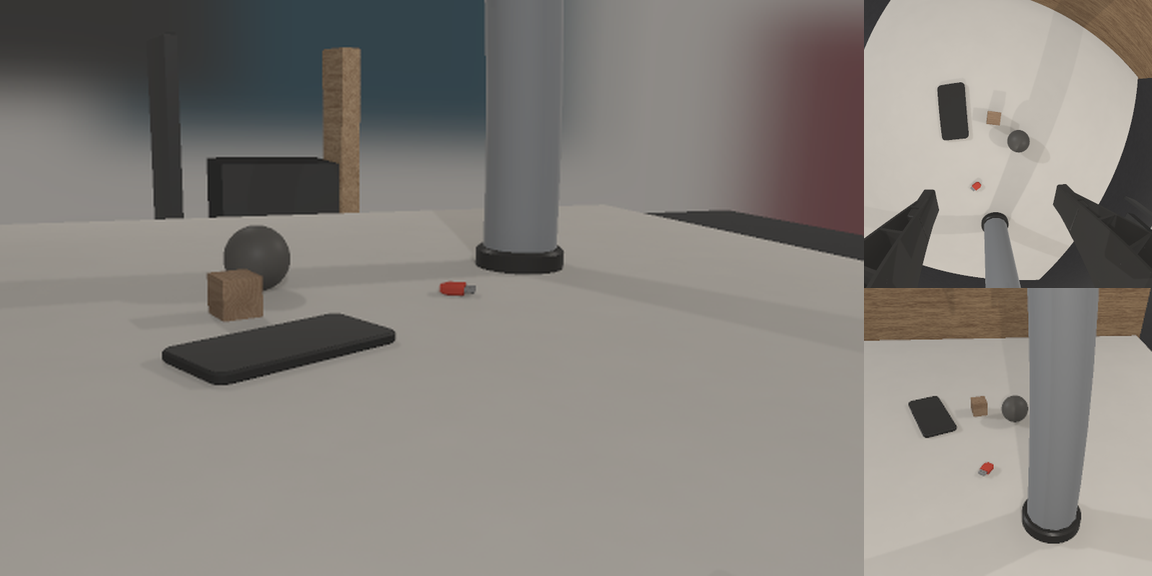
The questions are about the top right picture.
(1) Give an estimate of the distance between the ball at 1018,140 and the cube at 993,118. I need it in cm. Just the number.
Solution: 8.1
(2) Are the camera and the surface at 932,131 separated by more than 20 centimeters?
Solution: yep
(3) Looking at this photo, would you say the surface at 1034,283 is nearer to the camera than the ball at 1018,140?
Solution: nope
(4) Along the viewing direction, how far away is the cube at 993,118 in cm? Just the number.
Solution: 34.7
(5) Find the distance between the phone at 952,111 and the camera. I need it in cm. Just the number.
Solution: 35.0
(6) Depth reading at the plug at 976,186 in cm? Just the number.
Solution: 39.4
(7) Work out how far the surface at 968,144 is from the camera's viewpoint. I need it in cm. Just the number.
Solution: 37.9
